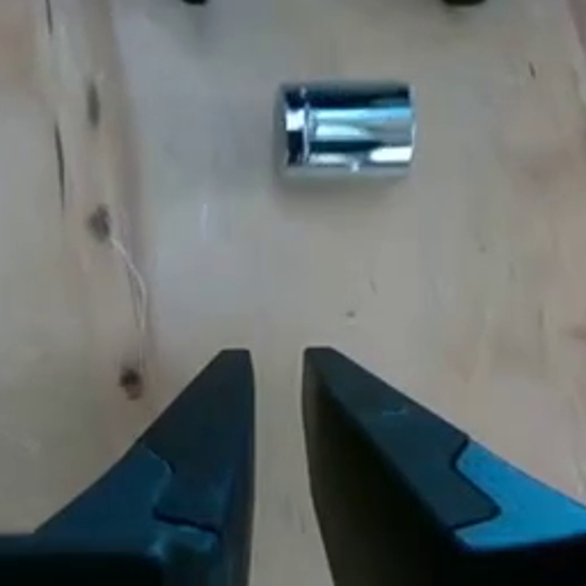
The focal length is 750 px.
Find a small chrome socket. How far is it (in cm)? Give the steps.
Location: (349, 131)
Opposite edges: (282, 129), (415, 129)
Apparent size = 415 - 282 = 133 px
Real size: about 2.2 cm
Distance = focal length * real size / apparent size = 750 * 2.2 / 133 = 12.4 cm
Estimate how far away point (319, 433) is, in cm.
9.4
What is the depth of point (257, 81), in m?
0.132
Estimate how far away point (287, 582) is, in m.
0.118
